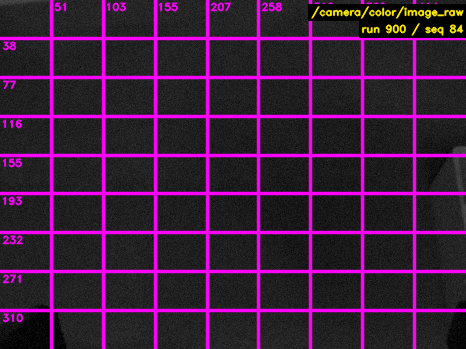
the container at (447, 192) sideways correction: right by 192 millimeters
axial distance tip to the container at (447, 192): 271 millimeters
